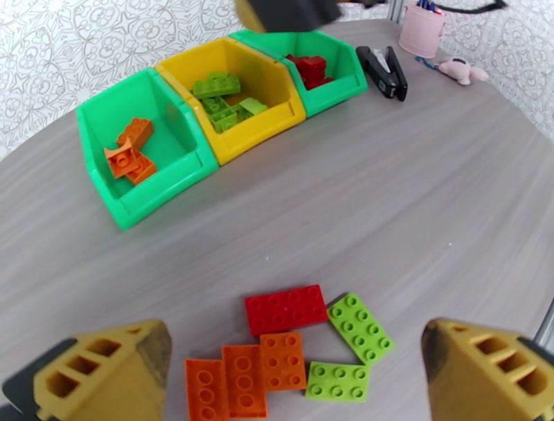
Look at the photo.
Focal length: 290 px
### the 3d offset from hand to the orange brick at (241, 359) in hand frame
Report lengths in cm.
4.1 cm left, 12.1 cm down, 6.4 cm forward

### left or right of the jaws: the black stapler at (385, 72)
Right

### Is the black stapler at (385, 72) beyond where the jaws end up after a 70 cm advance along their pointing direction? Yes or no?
No

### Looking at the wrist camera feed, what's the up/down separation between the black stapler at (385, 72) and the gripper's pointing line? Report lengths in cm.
7.8 cm up

